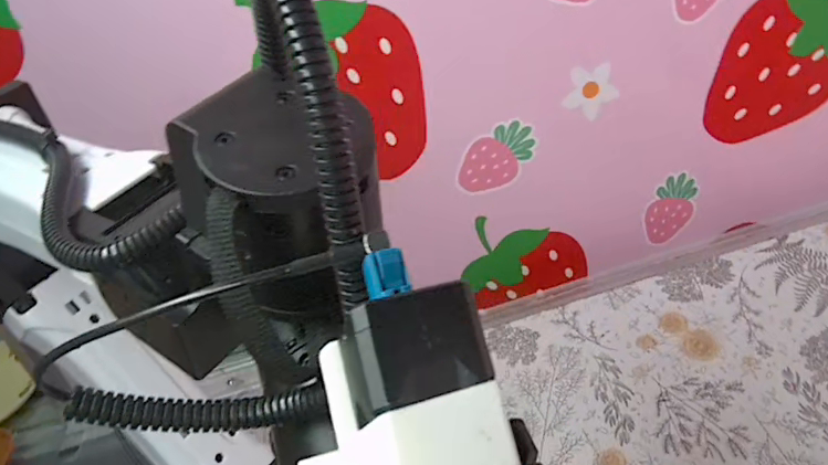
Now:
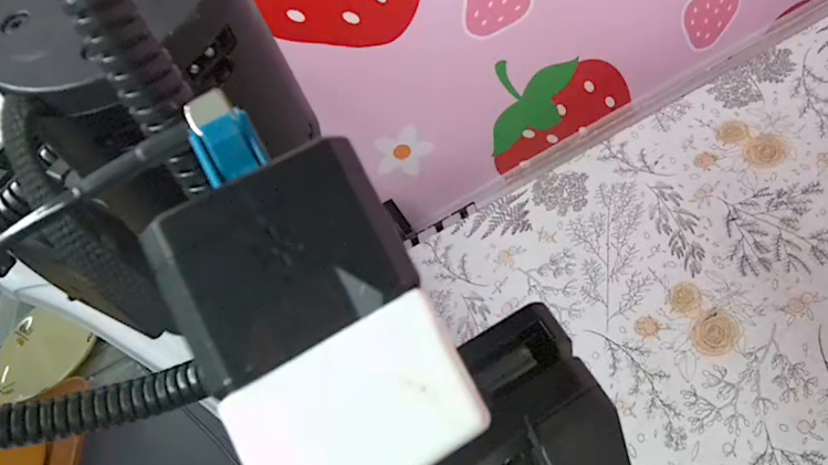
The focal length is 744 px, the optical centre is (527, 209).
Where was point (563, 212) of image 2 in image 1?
[512, 363]
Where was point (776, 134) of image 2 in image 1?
[710, 332]
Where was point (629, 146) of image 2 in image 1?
[581, 316]
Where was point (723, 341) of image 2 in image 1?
out of view
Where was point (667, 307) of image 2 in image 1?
out of view
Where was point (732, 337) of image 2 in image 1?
out of view
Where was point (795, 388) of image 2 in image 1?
out of view
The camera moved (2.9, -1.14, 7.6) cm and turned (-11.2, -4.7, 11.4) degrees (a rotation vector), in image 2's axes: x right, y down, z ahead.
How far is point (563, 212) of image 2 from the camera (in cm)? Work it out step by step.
Match in image 1: (512, 363)
Lens distortion: small, but non-square pixels can throw off triangulation
Estimated depth ≈ 73.3 cm
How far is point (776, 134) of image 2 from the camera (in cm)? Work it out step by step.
Match in image 1: (710, 332)
Lens distortion: small
Without the rotation = (710, 332) rotated by (11.2, 4.7, -11.4) degrees = (781, 142)
Parallax in y = 142 − 134 = 8 px, too small to triangulate
Estimated depth ≈ 69.8 cm
